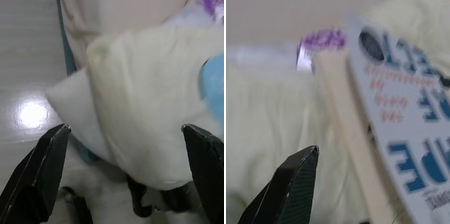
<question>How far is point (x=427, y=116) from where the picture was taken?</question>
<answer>21.9 centimeters</answer>
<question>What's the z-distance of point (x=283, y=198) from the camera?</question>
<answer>7.7 centimeters</answer>
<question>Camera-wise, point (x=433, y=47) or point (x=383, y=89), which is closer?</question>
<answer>Point (x=383, y=89)</answer>
